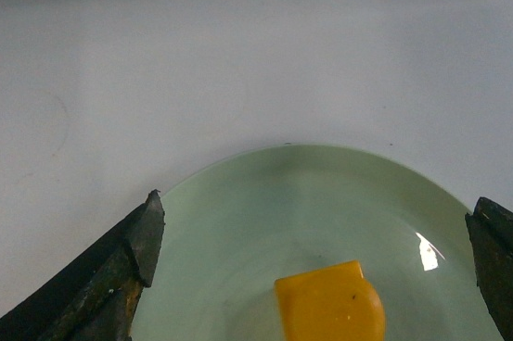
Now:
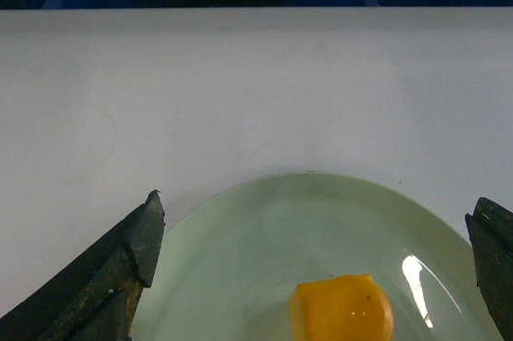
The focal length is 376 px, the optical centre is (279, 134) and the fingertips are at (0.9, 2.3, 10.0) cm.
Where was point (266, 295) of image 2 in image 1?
[248, 285]
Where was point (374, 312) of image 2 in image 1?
[361, 314]
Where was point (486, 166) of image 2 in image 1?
[488, 119]
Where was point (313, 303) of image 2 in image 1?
[293, 303]
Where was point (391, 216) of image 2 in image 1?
[383, 185]
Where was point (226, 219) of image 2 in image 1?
[198, 204]
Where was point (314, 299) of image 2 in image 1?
[294, 297]
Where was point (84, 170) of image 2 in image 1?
[35, 164]
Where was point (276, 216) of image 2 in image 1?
[255, 195]
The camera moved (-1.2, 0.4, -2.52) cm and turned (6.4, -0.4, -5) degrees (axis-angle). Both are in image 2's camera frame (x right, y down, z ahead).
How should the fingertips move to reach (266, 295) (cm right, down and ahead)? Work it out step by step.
Match in image 1: (248, 285)
Lens distortion: small
Without the rotation = (248, 285) rotated by (-6.4, 0.4, 5) degrees = (233, 333)
Shift in y = 333 - 295 = 38 px
Pixels from centre = 333 - 134 = 199 px
Depth = (focal length * move down - pixels from centre * move ahead) / shift = (376 * 0.4 - 199 * (-2.52)) / 38 = (150.4 - (-501.48)) / 38 = 651.88 / 38 = 17.2 cm
Right of the camera = (x - centre x) * depth / focal length = (266 - 279) * 17.2 / 376 = -0.6 cm
Down from the camera = (y - centre y) * depth / focal length = (295 - 134) * 17.2 / 376 = 7.4 cm
From the fingertips = (right, down, depth) - fingertips = (-0.6, 7.4, 17.2) - (0.9, 2.3, 10.0) = (-1.5, 5.1, 7.2) cm
Would closing now pinch that exact spot? no
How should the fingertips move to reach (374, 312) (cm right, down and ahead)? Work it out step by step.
Match in image 1: (361, 314)
Lens distortion: small
Without the rotation = (361, 314) rotated by (-6.4, 0.4, 5) degrees = (350, 376)
Shift in y = 376 - 312 = 64 px
Pixels from centre = 376 - 134 = 242 px
Depth = (focal length * move down - pixels from centre * move ahead) / shift = (376 * 0.4 - 242 * (-2.52)) / 64 = (150.4 - (-609.84)) / 64 = 760.24 / 64 = 11.9 cm
Right of the camera = (x - centre x) * depth / focal length = (374 - 279) * 11.9 / 376 = 3.0 cm
Down from the camera = (y - centre y) * depth / focal length = (312 - 134) * 11.9 / 376 = 5.6 cm
From the fingertips = (right, down, depth) - fingertips = (3.0, 5.6, 11.9) - (0.9, 2.3, 10.0) = (2.1, 3.3, 1.9) cm
Would closing now pinch that exact spot? no
